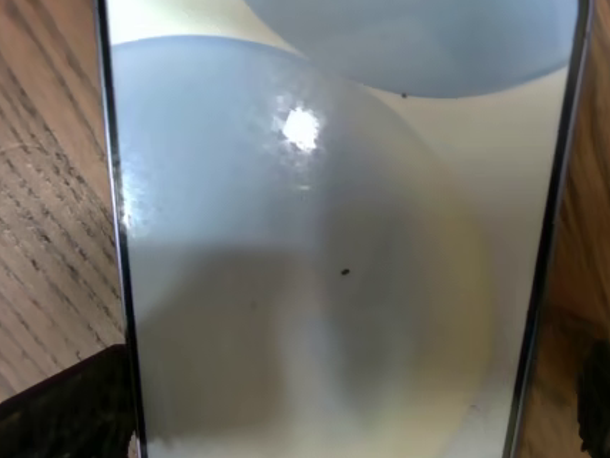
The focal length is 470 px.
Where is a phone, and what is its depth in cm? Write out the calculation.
Location: (337, 236)
Edge pixels: (116, 206), (557, 206)
Apparent span = 557 - 116 = 441 px
Real span: about 8.4 cm
Depth = focal length * real span / apparent span = 470 * 8.4 / 441 = 9.0 cm
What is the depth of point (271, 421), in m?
0.096
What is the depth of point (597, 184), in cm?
8.9
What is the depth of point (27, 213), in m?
0.090
